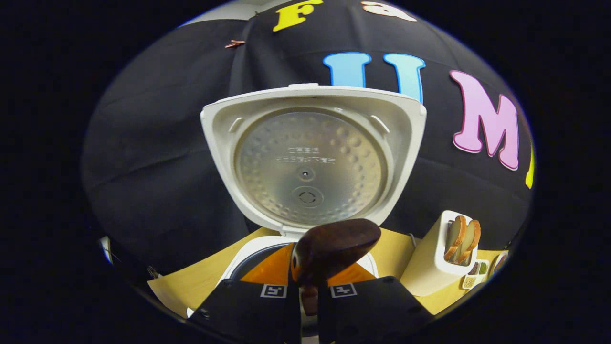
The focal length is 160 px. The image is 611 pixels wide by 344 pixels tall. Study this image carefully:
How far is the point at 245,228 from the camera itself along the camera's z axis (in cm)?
77.3

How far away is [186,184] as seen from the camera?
490 millimetres

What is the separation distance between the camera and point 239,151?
165 mm

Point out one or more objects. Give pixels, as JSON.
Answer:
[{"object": "chopstick holder", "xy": [436, 258]}]

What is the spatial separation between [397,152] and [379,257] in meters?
0.350

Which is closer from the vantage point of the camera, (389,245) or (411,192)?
(389,245)

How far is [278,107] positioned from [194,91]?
0.687 m

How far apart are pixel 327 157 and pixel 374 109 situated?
73 mm

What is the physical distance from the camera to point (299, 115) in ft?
0.430

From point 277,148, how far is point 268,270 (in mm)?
129

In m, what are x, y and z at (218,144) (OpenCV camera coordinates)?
(-0.100, -0.040, 0.151)

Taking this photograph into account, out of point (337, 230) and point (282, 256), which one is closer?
point (337, 230)

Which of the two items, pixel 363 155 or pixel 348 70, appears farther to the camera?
pixel 348 70

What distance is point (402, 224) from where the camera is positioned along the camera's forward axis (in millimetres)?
455

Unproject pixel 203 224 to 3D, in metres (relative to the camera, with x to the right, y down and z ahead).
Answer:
(-0.466, 0.249, 0.551)

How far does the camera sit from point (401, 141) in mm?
127

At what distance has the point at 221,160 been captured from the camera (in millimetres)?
166

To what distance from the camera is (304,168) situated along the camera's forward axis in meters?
0.170
